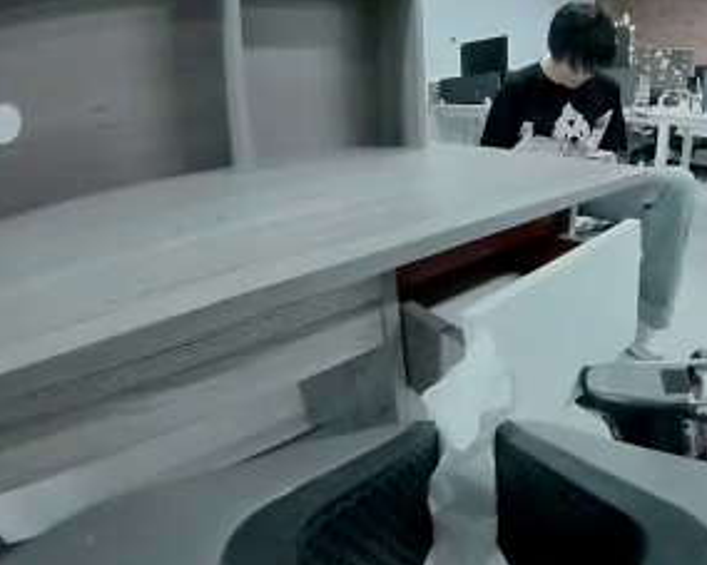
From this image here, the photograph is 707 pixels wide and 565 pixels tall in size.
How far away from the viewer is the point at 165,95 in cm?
47.3

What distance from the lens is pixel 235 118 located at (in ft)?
1.37

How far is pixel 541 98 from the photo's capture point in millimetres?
948

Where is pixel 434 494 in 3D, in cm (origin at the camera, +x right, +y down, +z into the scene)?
(2.0, 6.3, 10.4)

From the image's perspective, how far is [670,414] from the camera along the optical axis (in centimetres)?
19.8

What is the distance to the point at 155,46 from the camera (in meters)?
0.44

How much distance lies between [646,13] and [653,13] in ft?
0.33

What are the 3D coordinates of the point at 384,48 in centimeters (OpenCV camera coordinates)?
(3.1, -36.4, 52.7)

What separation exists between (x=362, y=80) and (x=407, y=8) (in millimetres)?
140

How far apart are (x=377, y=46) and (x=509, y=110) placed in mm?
695

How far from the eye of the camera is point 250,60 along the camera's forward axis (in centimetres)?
49.3

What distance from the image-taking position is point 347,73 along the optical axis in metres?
0.55

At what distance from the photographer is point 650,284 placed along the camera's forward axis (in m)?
0.91

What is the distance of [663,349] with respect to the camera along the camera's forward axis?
0.94 m

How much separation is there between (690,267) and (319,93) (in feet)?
5.67

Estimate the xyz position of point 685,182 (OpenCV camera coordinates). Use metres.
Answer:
(0.866, -0.253, 0.715)
